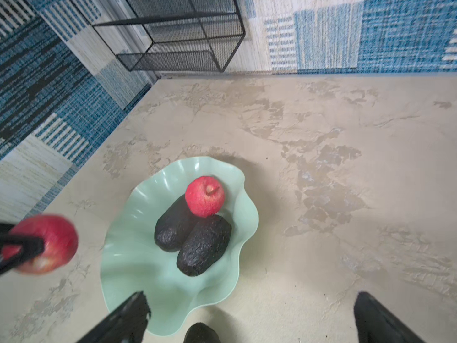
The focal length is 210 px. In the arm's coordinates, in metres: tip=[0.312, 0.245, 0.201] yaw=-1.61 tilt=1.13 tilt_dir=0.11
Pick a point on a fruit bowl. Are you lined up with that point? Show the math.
Fruit bowl: pixel (138, 266)
Going straight down, the gripper lands at: (297, 336)
Offset right in the picture ~ -0.218 m
Offset up in the picture ~ 0.084 m
Picture right, in the arm's axes = (cos(yaw), sin(yaw)) = (cos(-1.61), sin(-1.61)) = (-0.039, -0.999)
Picture up, in the arm's axes = (-sin(yaw), cos(yaw)) = (0.999, -0.039)
Move = offset right * picture right + offset up * picture up = -0.218 * (-0.039, -0.999) + 0.084 * (0.999, -0.039) = (0.092, 0.215) m
New position = tip + move = (0.312, 0.245) + (0.092, 0.215) = (0.404, 0.460) m
Distance to move = sqrt(0.092**2 + 0.215**2) = 0.234 m
Lined up (within 0.02 m)? 0.234 >= 0.02, so no
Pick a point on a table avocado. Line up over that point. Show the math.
Table avocado: pixel (205, 245)
Going straight down, the gripper lands at: (297, 336)
Offset right in the picture ~ -0.102 m
Offset up in the picture ~ 0.092 m
Picture right, in the arm's axes = (cos(yaw), sin(yaw)) = (cos(-1.61), sin(-1.61)) = (-0.039, -0.999)
Picture up, in the arm's axes = (-sin(yaw), cos(yaw)) = (0.999, -0.039)
Move = offset right * picture right + offset up * picture up = -0.102 * (-0.039, -0.999) + 0.092 * (0.999, -0.039) = (0.096, 0.098) m
New position = tip + move = (0.312, 0.245) + (0.096, 0.098) = (0.408, 0.343) m
Distance to move = sqrt(0.096**2 + 0.098**2) = 0.137 m
Already lined up (within 0.02 m)? 0.137 >= 0.02, so no
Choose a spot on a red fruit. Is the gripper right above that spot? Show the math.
Red fruit: pixel (50, 227)
Going straight down, the gripper lands at: (297, 336)
Offset right in the picture ~ -0.218 m
Offset up in the picture ~ 0.082 m
Picture right, in the arm's axes = (cos(yaw), sin(yaw)) = (cos(-1.61), sin(-1.61)) = (-0.039, -0.999)
Picture up, in the arm's axes = (-sin(yaw), cos(yaw)) = (0.999, -0.039)
Move = offset right * picture right + offset up * picture up = -0.218 * (-0.039, -0.999) + 0.082 * (0.999, -0.039) = (0.090, 0.215) m
New position = tip + move = (0.312, 0.245) + (0.090, 0.215) = (0.402, 0.460) m
Distance to move = sqrt(0.090**2 + 0.215**2) = 0.233 m
Lined up (within 0.02 m)? 0.233 >= 0.02, so no
